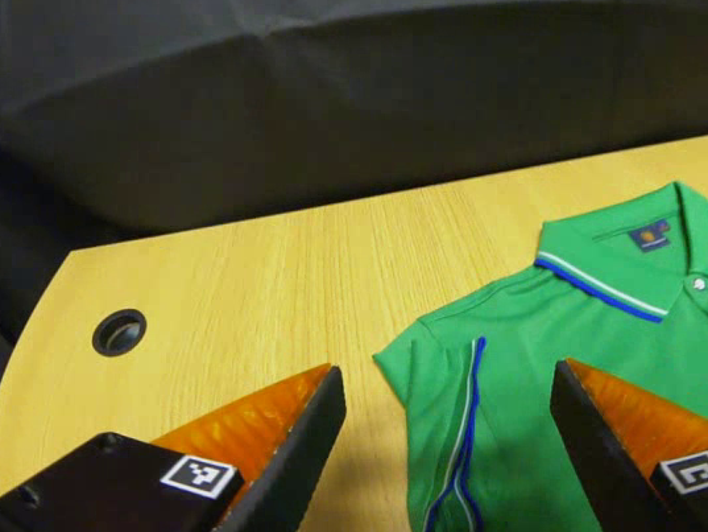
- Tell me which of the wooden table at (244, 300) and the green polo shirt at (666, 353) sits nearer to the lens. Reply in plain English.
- Comparing how far the wooden table at (244, 300) and the green polo shirt at (666, 353) are from the camera, the nearer is the green polo shirt.
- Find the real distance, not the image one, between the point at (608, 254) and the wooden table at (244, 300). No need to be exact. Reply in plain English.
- The point at (608, 254) and the wooden table at (244, 300) sit about 25cm from each other.
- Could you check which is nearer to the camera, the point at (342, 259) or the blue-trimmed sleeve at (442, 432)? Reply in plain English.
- Of the blue-trimmed sleeve at (442, 432) and the point at (342, 259), the one nearer the lens is the blue-trimmed sleeve at (442, 432).
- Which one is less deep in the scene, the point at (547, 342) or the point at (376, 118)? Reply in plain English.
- For the point at (547, 342) versus the point at (376, 118), closer to the camera is the point at (547, 342).
